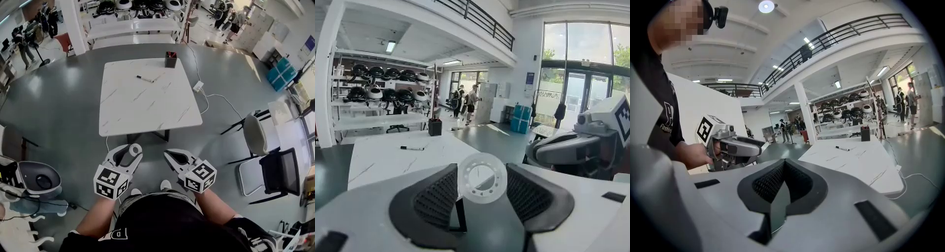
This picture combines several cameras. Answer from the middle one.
The z-distance from the camera to the spot at pixel (562, 50) is 2.99 meters.
In camera coordinates, the spot at pixel (533, 37) has a depth of 3.39 meters.
In this image, the depth of the spot at pixel (391, 85) is roughly 5.55 meters.
